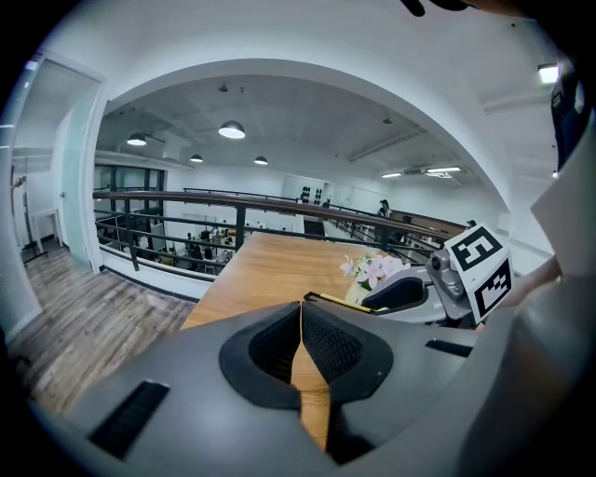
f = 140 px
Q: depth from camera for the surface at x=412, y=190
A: 4.80 m
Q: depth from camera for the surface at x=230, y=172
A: 5.41 m
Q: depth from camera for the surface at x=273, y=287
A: 0.43 m
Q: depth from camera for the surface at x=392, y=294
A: 0.18 m
